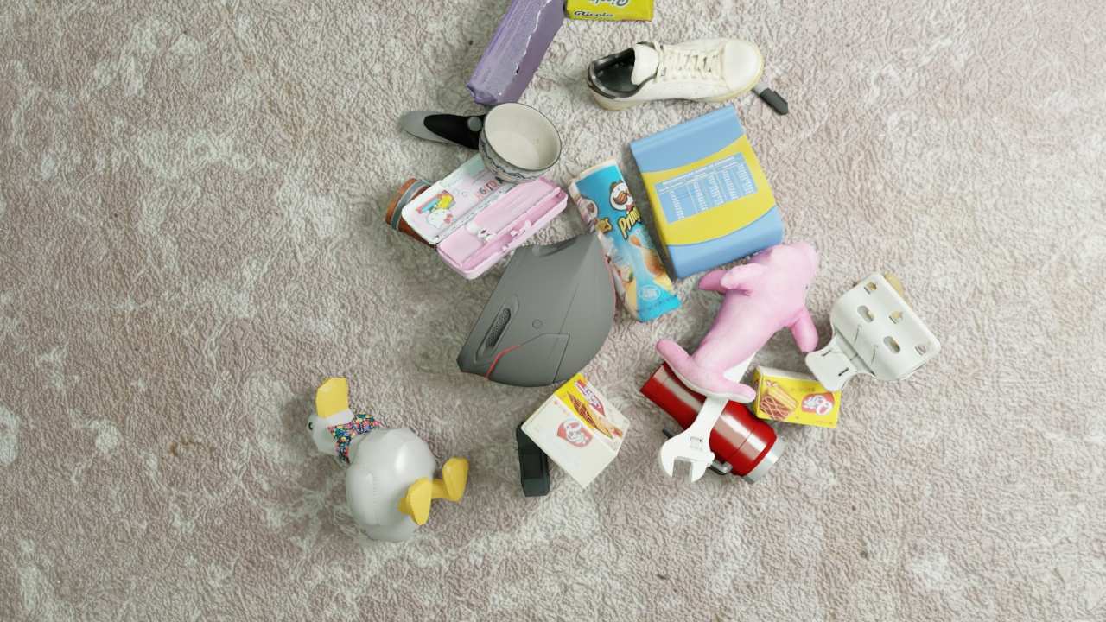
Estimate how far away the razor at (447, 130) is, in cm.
116.7
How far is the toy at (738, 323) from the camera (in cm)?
105.1
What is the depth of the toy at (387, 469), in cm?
117.0
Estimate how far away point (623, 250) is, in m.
1.08
